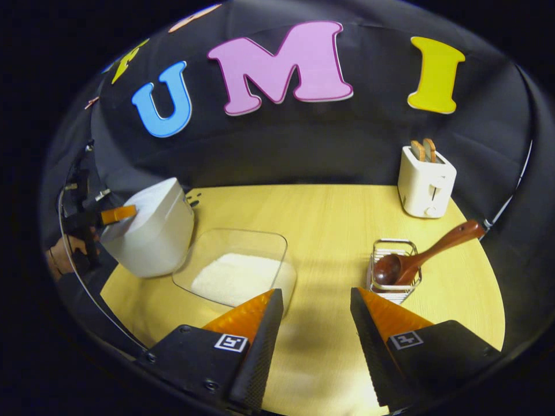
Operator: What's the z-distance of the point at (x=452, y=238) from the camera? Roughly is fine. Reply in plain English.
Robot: Maybe 0.14 meters.
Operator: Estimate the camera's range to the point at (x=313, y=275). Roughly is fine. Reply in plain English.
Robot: About 0.34 meters from the camera.
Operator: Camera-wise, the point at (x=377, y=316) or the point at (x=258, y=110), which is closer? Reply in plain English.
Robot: The point at (x=377, y=316) sits closer.
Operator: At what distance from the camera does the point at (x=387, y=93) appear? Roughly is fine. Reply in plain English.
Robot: Close to 0.33 meters.
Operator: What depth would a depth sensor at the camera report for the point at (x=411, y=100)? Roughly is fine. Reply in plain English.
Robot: Maybe 0.32 meters.
